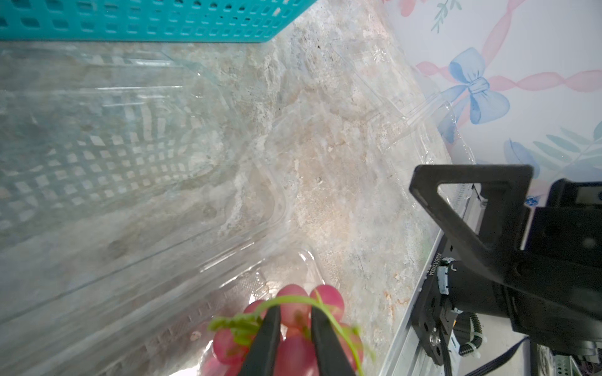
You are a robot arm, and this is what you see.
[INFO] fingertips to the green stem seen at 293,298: left by 2 mm, up by 3 mm, forward by 4 mm
